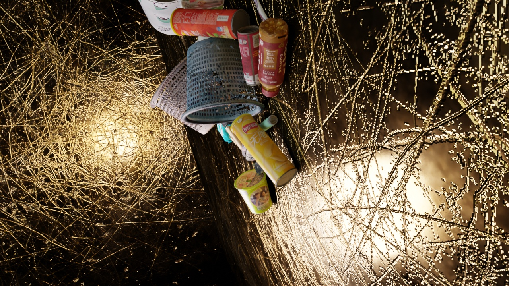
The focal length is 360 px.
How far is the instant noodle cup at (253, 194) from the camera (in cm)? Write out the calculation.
Edge pixels: (244, 171), (268, 209)
True size across the view ≈ 15.0 cm
Size in the image = sqrt((268 - 244)^2 + (209 - 171)^2) = 45 px
Distance from the camera = focal length * true size / size in the image = 360 * 15.0 / 45 = 120.0 cm
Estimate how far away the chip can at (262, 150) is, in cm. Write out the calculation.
Edge pixels: (237, 117), (290, 180)
True size across the view ≈ 21.8 cm
Size in the image = sqrt((290 - 237)^2 + (180 - 117)^2) = 82 px
Distance from the camera = focal length * true size / size in the image = 360 * 21.8 / 82 = 95.7 cm
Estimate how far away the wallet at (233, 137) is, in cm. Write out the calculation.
Edge pixels: (225, 126), (241, 150)
True size across the view ≈ 10.6 cm
Size in the image = sqrt((241 - 225)^2 + (150 - 126)^2) = 29 px
Distance from the camera = focal length * true size / size in the image = 360 * 10.6 / 29 = 131.6 cm
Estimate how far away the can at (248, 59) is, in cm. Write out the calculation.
Edge pixels: (248, 26), (249, 85)
True size across the view ≈ 14.2 cm
Size in the image = sqrt((249 - 248)^2 + (85 - 26)^2) = 59 px
Distance from the camera = focal length * true size / size in the image = 360 * 14.2 / 59 = 86.6 cm
